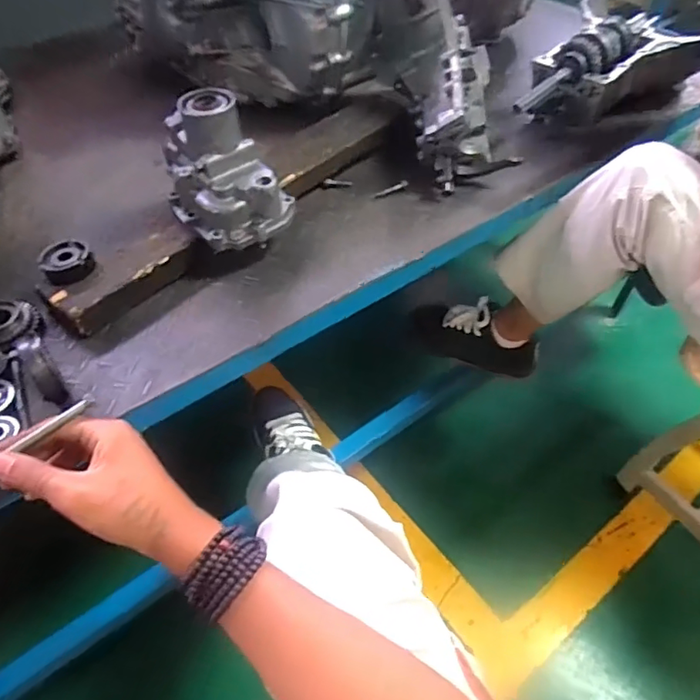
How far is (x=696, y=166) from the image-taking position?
70.7 centimetres

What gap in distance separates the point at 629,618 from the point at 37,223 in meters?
1.311

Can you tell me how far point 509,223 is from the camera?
82.7cm

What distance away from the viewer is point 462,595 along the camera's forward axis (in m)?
1.102

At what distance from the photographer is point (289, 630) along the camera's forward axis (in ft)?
1.154

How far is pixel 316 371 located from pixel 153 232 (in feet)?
1.964

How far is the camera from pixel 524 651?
104.8 cm

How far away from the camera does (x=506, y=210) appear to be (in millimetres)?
806

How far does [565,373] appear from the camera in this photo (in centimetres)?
163.3

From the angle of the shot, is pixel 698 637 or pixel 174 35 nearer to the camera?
pixel 174 35

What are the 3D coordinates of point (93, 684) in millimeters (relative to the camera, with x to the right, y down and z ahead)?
(-453, 591, 940)

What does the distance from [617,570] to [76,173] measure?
1.277 meters

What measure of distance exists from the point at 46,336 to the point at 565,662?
3.339 feet

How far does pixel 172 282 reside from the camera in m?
0.681

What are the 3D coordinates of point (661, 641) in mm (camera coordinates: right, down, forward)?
(619, 581, 1060)

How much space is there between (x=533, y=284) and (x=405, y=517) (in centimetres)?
58.6

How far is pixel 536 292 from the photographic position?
92.3 centimetres

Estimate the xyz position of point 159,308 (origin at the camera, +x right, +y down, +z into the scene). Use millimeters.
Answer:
(-242, -52, 677)

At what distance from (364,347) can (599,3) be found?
2.761ft

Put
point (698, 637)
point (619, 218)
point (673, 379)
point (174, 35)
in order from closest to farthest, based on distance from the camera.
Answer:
point (619, 218) < point (174, 35) < point (698, 637) < point (673, 379)

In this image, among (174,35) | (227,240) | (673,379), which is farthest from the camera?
(673,379)

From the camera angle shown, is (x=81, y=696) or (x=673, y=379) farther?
(x=673, y=379)

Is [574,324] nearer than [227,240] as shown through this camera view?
No
